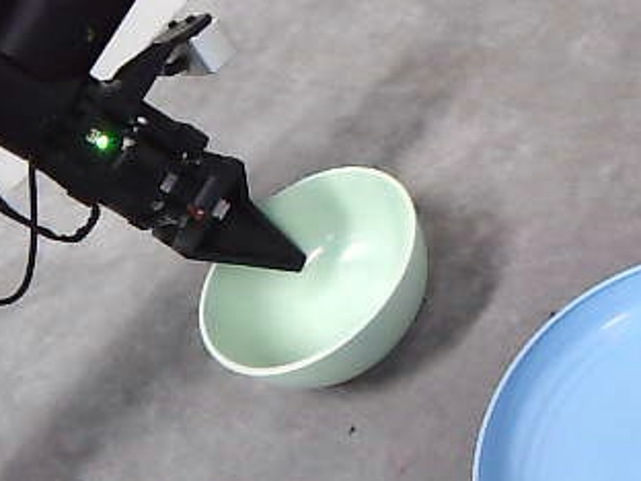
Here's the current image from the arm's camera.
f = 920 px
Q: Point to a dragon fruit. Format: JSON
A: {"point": null}
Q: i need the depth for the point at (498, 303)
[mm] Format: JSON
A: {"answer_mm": 481}
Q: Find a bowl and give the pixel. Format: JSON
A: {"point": [323, 286]}
